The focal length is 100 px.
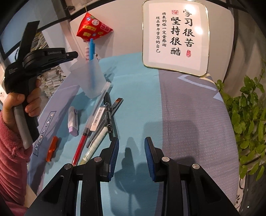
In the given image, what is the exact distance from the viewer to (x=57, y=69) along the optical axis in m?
0.803

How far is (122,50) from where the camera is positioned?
57.2 centimetres

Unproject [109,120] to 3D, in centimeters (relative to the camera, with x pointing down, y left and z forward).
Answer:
(1.3, 4.2, 18.7)

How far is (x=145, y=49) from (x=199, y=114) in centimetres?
23.3

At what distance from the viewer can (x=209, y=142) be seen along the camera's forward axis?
0.130m

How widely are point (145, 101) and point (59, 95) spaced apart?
1.093 feet

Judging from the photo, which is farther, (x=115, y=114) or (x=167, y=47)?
(x=167, y=47)

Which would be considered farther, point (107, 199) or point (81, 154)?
point (81, 154)

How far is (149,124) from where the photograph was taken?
0.177 metres

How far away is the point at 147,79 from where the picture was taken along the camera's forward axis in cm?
25.2

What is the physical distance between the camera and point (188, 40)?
0.186 metres

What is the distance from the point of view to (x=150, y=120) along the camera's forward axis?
0.182 m

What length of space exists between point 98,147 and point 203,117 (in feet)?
0.662

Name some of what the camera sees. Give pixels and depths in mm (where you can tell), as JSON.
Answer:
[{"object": "white pen", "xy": [96, 143], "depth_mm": 167}, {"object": "black marker", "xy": [108, 112], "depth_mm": 198}, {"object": "leafy plant", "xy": [246, 116]}, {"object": "framed calligraphy board", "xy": [174, 36], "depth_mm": 199}, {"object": "cup", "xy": [90, 77], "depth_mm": 216}, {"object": "clear pen", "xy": [100, 102]}]

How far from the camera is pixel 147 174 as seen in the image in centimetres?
12.8

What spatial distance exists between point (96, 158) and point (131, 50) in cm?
65.2

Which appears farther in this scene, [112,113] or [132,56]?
[132,56]

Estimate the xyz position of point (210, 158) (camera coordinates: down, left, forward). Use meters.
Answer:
(0.070, -0.122, 0.115)
